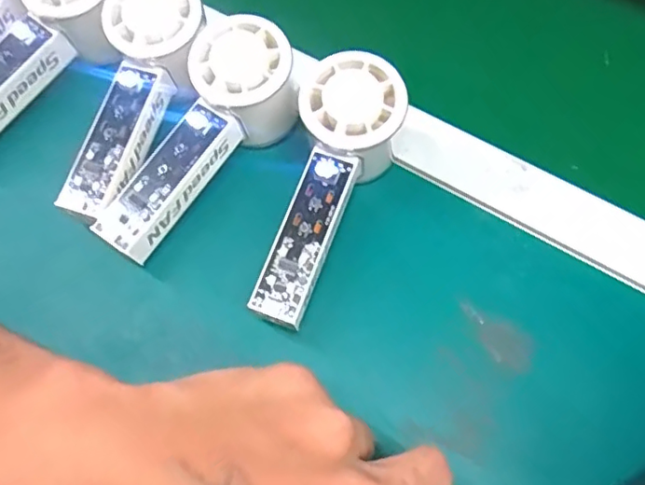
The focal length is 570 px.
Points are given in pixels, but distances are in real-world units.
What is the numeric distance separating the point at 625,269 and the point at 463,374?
110 mm

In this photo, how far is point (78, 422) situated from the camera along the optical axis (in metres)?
0.16

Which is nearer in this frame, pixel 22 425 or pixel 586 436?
pixel 22 425

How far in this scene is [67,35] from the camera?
13.82 inches

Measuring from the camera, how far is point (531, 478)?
11.20 inches

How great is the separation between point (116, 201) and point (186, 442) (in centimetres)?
18.3

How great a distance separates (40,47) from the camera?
1.128 ft

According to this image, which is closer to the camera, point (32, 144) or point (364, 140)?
point (364, 140)

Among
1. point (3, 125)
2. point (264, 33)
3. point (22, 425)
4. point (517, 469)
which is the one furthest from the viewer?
point (3, 125)

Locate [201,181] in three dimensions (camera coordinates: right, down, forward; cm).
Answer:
(-6.9, -3.5, 33.0)

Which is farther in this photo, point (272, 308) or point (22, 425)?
point (272, 308)

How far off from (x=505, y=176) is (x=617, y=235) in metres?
0.07

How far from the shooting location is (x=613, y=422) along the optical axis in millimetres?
289

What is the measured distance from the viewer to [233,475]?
0.551 feet

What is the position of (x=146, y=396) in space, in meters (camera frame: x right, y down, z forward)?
(-0.053, 0.047, 0.174)

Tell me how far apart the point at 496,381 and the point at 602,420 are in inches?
2.12

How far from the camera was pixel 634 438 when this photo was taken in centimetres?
28.3

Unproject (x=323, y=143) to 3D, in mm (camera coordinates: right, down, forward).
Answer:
(1, -54, 309)

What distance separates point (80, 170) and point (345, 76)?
15.5 centimetres

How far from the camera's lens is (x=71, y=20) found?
1.116 ft

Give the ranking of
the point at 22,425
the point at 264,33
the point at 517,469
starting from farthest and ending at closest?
the point at 264,33
the point at 517,469
the point at 22,425

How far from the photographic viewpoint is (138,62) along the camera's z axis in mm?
328

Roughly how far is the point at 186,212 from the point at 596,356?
242 mm
